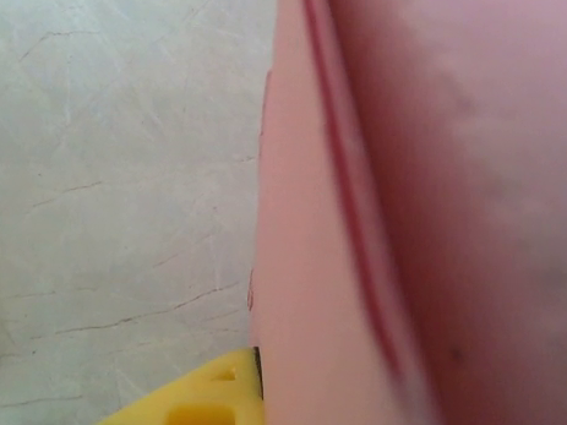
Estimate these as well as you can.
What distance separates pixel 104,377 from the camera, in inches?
4.5 in.
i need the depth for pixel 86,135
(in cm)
12.1 cm.
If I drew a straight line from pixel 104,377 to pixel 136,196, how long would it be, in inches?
1.7 in.
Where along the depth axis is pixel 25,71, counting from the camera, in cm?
12.0 cm.
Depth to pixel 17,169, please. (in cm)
11.6 cm.
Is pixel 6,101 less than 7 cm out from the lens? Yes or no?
No.
